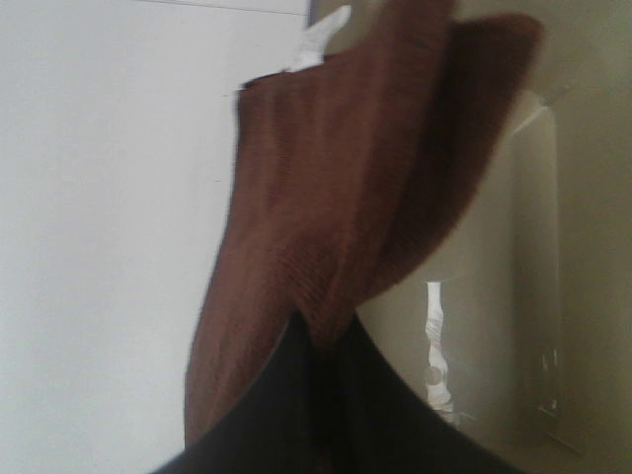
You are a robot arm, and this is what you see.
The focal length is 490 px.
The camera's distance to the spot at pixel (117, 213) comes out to 42.0 centimeters.
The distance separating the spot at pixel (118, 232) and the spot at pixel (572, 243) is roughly 38.4 centimeters.
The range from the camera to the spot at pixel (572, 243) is 42.4 centimeters.
